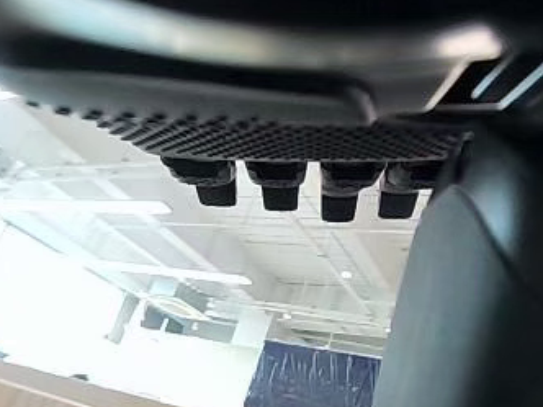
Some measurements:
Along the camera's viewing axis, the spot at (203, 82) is 54 millimetres out.
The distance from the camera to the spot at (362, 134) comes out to 67 millimetres.
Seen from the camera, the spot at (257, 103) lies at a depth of 57 millimetres.
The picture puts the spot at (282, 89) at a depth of 53 millimetres.
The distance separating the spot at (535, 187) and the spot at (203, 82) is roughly 36 millimetres.
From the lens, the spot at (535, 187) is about 47 millimetres away.
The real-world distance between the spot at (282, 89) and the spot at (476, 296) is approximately 30 millimetres.
